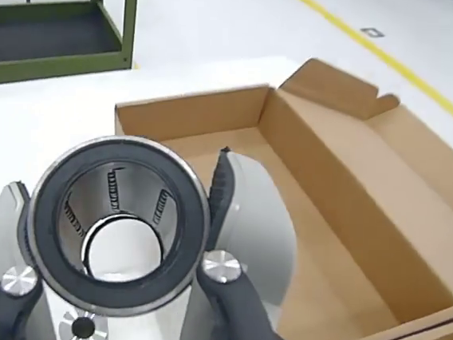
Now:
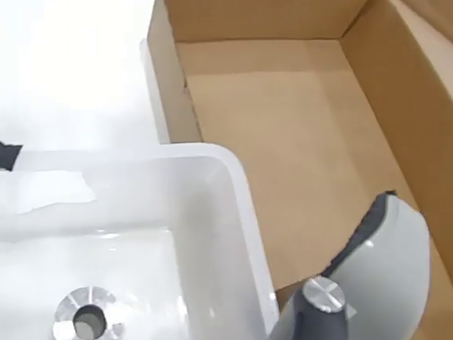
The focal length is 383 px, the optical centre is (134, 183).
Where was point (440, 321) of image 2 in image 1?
[369, 314]
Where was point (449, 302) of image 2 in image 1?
[374, 301]
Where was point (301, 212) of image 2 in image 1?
hidden
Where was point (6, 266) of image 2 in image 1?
hidden
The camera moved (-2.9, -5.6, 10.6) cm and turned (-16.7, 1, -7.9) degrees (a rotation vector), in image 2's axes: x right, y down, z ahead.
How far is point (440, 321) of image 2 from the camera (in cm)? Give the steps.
Same point in image 1: (369, 314)
Lens distortion: too large to triangulate
Depth ≈ 27.1 cm
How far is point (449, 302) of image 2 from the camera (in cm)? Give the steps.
Same point in image 1: (374, 301)
Lens distortion: too large to triangulate
Depth ≈ 27.8 cm
